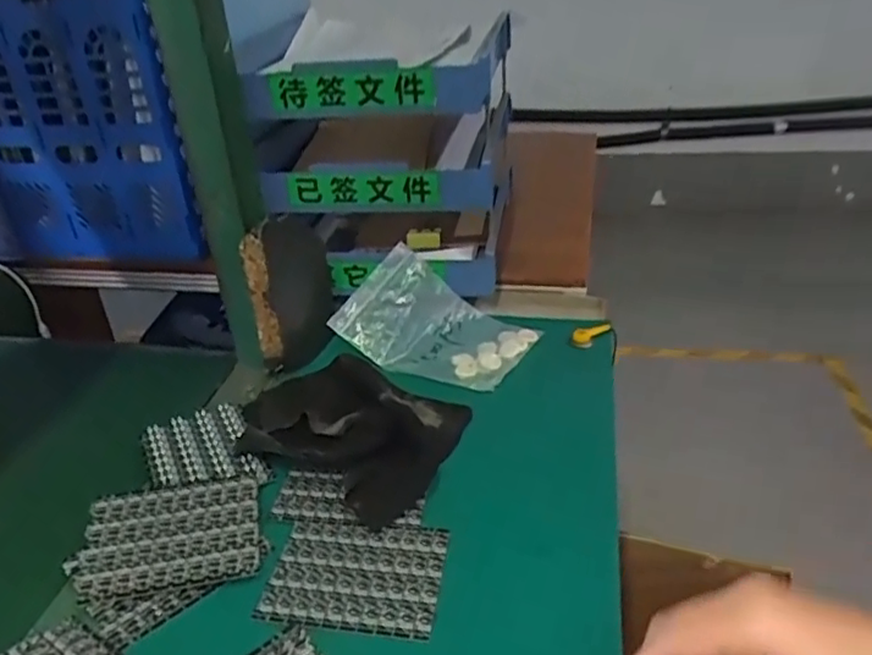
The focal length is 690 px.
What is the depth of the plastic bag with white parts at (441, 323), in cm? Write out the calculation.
Edge pixels: (360, 285), (505, 377)
Physical size ≈ 16.5 cm
Apparent size = √((505 - 360)² + (377 - 285)²) = 172 px
Depth = focal length · physical size / apparent size = 690 · 16.5 / 172 = 66.2 cm
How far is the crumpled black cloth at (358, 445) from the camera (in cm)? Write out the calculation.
Edge pixels: (258, 394), (424, 493)
Physical size ≈ 15.6 cm
Apparent size = √((424 - 258)² + (493 - 394)²) = 193 px
Depth = focal length · physical size / apparent size = 690 · 15.6 / 193 = 55.8 cm
